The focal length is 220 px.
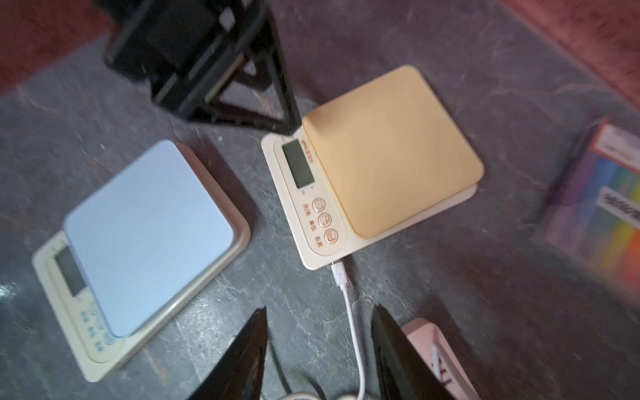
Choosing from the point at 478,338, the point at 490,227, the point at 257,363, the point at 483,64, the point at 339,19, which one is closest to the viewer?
the point at 257,363

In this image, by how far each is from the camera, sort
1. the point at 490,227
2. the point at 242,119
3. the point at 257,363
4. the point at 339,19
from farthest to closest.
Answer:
1. the point at 339,19
2. the point at 490,227
3. the point at 242,119
4. the point at 257,363

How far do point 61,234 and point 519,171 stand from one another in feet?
1.506

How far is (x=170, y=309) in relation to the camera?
197 mm

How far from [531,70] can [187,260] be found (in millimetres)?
399

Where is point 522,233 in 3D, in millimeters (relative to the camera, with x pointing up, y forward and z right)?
(-33, 210, 193)

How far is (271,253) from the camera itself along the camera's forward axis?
222 mm

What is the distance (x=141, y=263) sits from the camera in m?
0.195

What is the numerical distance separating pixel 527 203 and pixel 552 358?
122 millimetres

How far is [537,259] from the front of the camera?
20.4 cm

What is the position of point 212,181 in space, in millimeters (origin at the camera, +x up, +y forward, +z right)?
(14, 231, -106)

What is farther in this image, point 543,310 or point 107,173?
point 107,173

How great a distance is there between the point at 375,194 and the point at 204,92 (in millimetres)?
143

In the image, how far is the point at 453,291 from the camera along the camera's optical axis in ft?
0.664

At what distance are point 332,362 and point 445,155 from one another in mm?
196

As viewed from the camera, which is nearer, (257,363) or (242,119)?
(257,363)

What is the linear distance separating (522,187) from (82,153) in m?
0.486

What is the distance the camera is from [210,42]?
0.098m

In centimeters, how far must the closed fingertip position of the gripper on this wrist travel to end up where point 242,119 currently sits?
11.1

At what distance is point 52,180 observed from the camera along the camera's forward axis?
26.1cm

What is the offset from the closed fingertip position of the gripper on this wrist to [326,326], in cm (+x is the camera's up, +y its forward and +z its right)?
(-5.9, 10.8, 0.9)

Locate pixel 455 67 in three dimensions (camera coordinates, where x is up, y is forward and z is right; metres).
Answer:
(0.138, 0.258, 0.161)

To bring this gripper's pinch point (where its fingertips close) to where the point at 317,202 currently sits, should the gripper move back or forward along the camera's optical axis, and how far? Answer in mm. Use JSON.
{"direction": "forward", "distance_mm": 116}

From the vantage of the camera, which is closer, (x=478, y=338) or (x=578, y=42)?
(x=478, y=338)

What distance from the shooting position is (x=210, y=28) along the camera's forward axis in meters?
0.096

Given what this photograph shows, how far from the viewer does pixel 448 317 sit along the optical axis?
198 mm

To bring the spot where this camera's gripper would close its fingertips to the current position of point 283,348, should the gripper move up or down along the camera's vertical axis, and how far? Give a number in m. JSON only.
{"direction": "down", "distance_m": 0.077}
